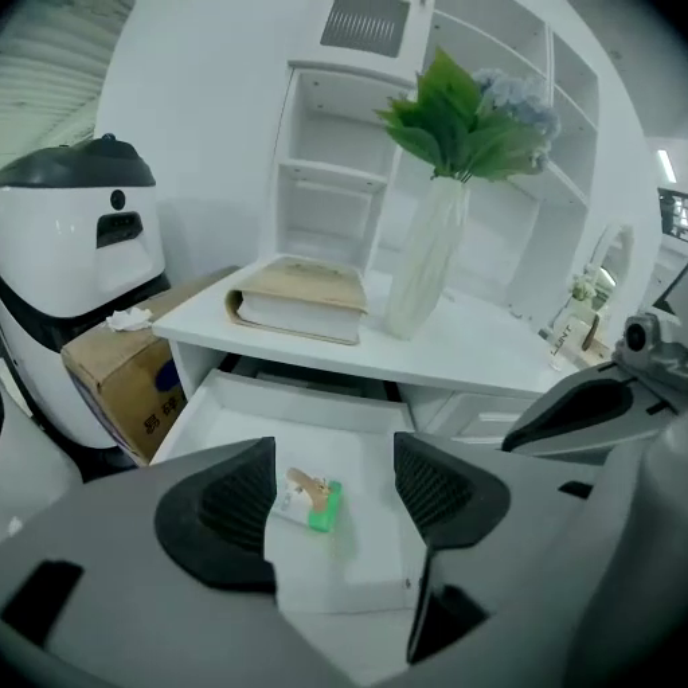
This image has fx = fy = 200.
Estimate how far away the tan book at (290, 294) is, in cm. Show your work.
True size: about 14.8 cm
Edge pixels: (236, 285), (366, 308)
Apparent size = sqrt((366 - 236)^2 + (308 - 285)^2) = 132 px
Depth = focal length * true size / apparent size = 200 * 14.8 / 132 = 22.4 cm
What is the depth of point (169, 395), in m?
0.346
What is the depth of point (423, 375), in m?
0.215
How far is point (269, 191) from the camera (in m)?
0.407
